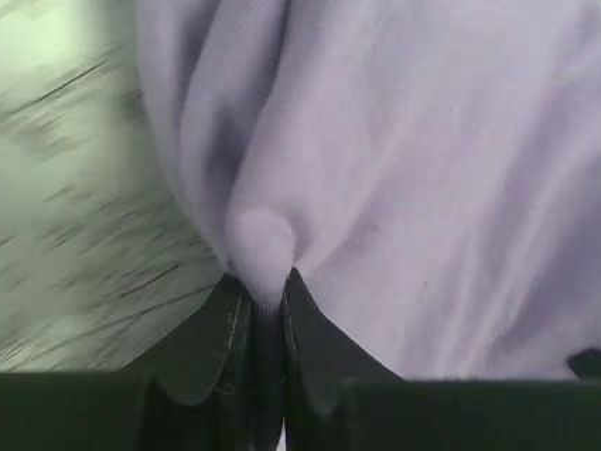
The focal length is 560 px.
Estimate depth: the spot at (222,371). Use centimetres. 8.1 cm
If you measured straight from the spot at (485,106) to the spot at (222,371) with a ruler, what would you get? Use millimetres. 139 mm
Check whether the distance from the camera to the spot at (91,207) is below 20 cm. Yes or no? yes
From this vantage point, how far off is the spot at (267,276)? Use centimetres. 12.7 cm
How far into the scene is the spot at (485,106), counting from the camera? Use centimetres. 18.4 cm
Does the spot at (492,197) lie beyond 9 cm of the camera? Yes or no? yes
